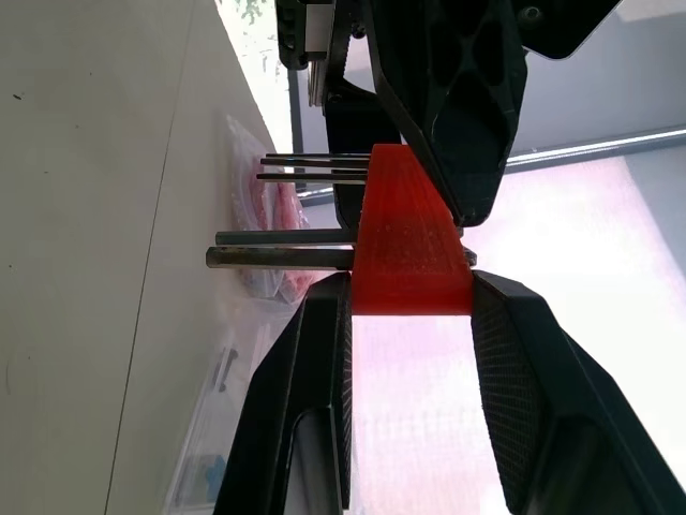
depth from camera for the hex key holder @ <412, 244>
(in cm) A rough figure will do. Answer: 10 centimetres.
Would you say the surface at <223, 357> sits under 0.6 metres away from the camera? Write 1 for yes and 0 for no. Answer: 1
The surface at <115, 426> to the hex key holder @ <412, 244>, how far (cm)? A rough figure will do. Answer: 27 centimetres.
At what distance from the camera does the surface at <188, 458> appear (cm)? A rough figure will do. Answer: 35 centimetres.
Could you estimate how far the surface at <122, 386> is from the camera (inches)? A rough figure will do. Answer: 12 inches.
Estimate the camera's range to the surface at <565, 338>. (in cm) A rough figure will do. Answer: 7 centimetres.
